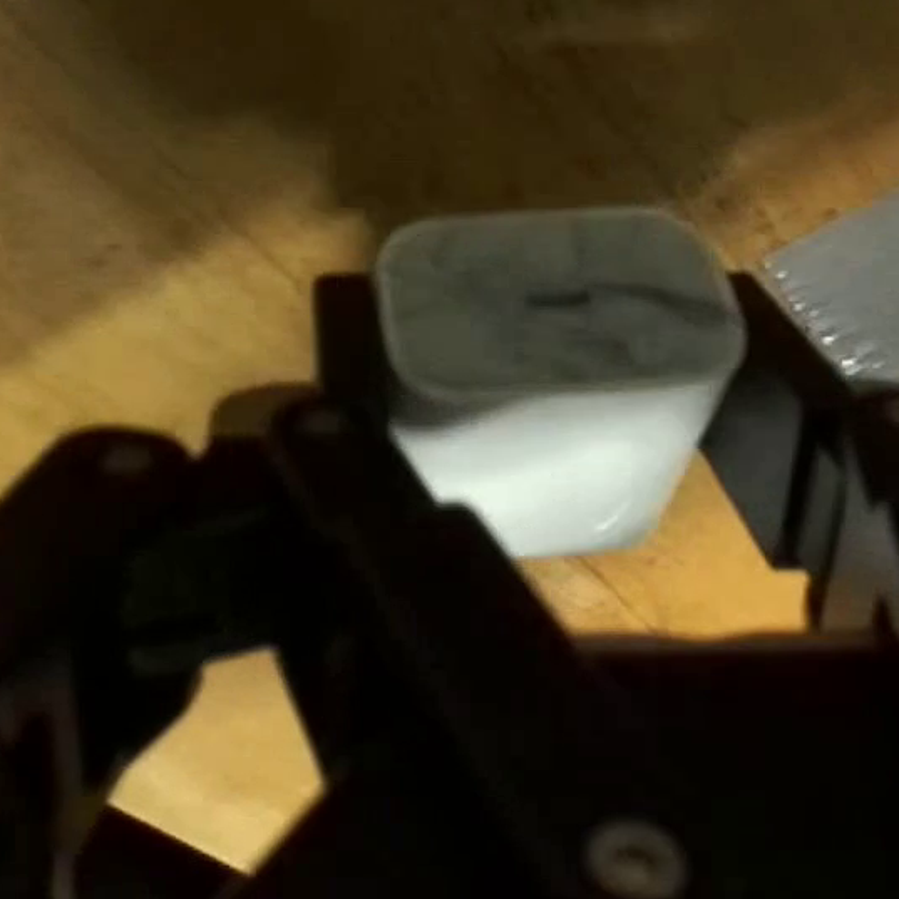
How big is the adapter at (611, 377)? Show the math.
Real span: about 4.0 cm
Endpoints: (389, 396), (737, 367)
Span in the image = sqrt((737 - 389)^2 + (396 - 367)^2) = 349 px
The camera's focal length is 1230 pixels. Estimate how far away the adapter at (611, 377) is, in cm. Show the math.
Distance from the camera = focal length * real span / span in the image = 1230 * 4.0 / 349 = 14.1 cm
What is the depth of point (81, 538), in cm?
10.4
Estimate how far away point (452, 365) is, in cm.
14.1
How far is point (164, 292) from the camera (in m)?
0.202
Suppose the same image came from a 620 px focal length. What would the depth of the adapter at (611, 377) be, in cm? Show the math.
Distance from the camera = focal length * real span / span in the image = 620 * 4.0 / 349 = 7.1 cm
